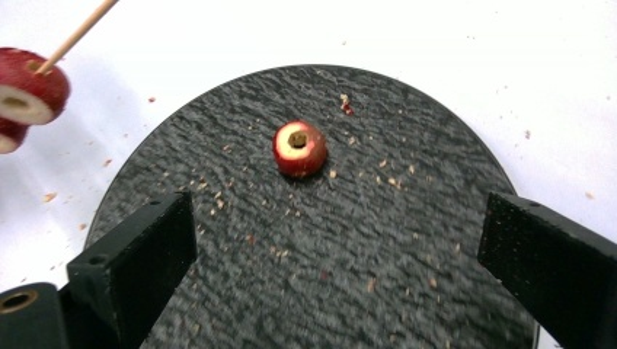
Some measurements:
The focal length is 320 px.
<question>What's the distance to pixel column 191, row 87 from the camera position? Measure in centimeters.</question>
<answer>About 22.8 cm.</answer>
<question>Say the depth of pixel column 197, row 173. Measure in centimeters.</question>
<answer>About 18.0 cm.</answer>
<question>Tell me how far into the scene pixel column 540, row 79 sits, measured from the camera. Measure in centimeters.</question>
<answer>About 18.9 cm.</answer>
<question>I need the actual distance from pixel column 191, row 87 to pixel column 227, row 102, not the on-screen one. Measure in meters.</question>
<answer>About 0.055 m.</answer>
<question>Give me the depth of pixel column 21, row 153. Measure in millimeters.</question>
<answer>About 225 mm.</answer>
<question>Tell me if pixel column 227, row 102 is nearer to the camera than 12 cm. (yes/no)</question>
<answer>No.</answer>
